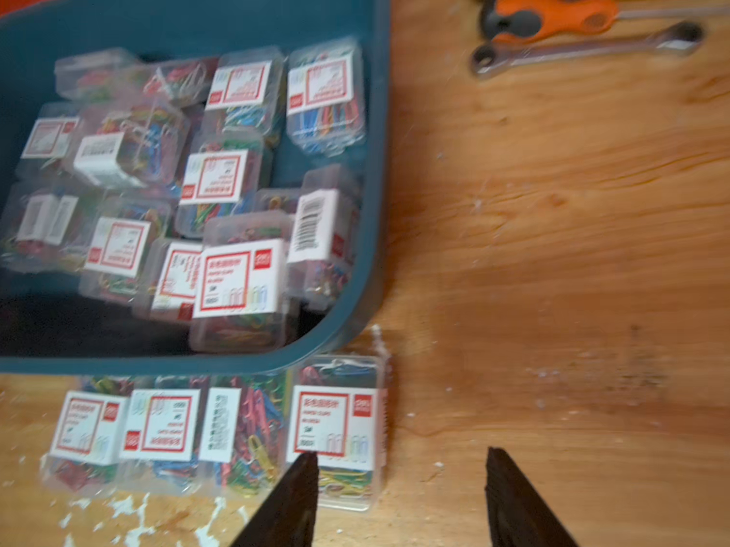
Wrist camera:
Query: Compute the x-y correction (end-effector frame, no approach) needed to point the gripper at the wrench near (588, 47). Answer in a sentence.
Result: The move is 119 millimeters right and 122 millimeters up.
Query: fingertips to the wrench near (588, 47), forward component along the gripper's pointing direction only? Tell me briefly.
Result: Close to 194 millimeters.
